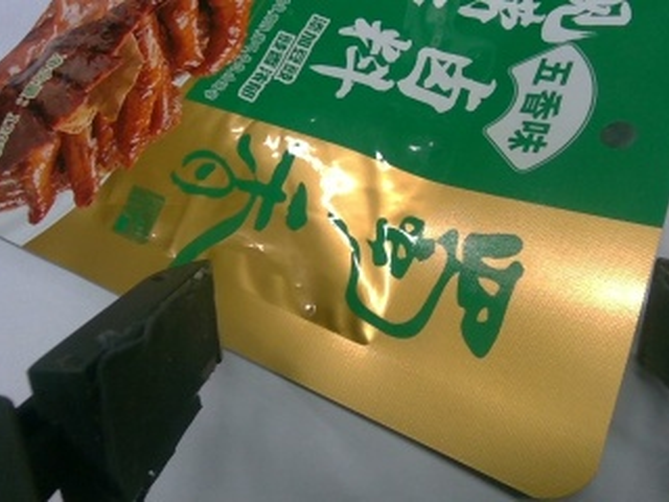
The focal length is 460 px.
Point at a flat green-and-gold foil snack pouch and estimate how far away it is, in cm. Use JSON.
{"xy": [385, 208], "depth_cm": 11.5}
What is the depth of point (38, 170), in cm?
14.0
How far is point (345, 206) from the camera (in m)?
0.116
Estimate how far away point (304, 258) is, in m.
0.114
